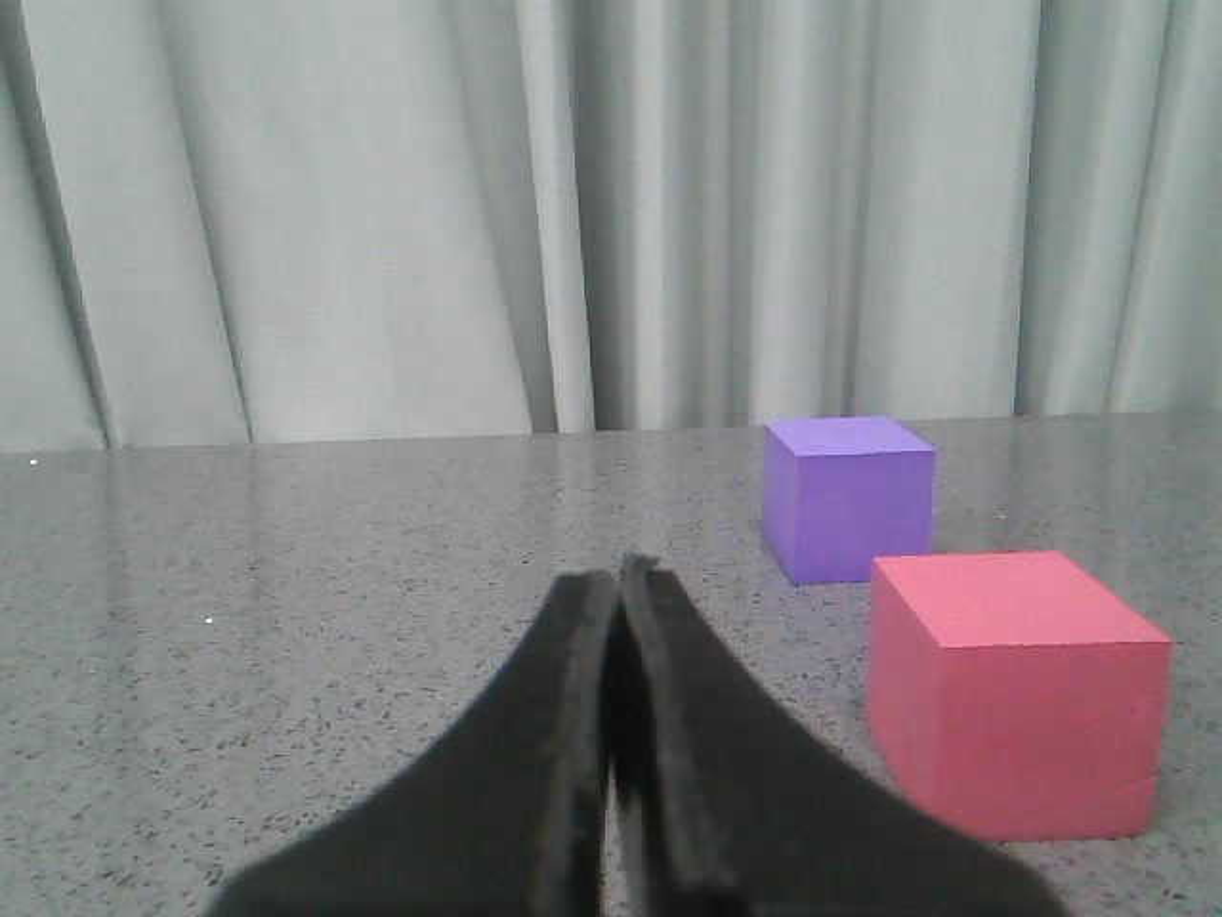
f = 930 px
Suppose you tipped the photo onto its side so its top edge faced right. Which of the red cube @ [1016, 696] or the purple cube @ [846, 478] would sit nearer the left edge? the red cube
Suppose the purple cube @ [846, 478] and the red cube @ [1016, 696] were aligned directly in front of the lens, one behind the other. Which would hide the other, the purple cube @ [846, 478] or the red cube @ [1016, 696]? the red cube
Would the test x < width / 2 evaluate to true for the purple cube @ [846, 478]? no
